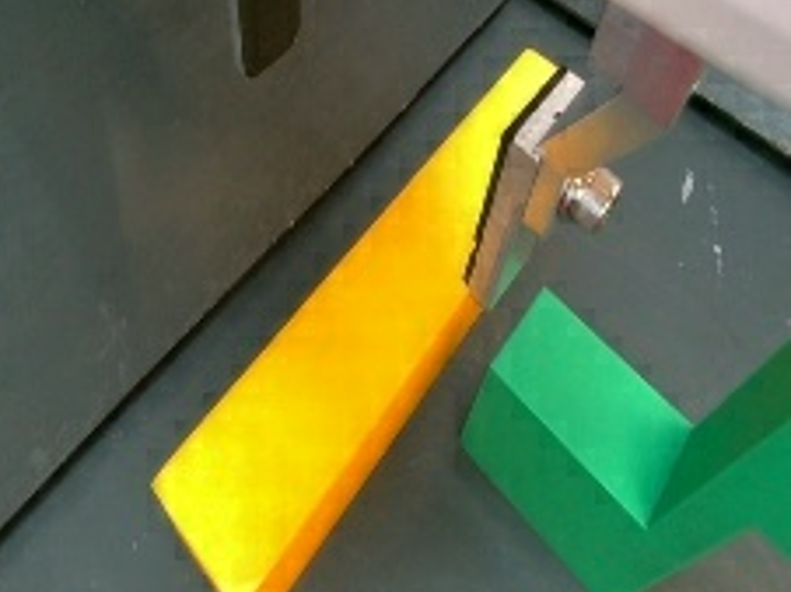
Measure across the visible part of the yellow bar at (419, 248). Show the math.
Physical span ≈ 19.6 cm
Edge pixels: (202, 563), (546, 65)
Span in pixels = √((546 - 202)² + (563 - 65)²) = 605 px
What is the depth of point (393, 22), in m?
0.26
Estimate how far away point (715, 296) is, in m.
0.23
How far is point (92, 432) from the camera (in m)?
0.19
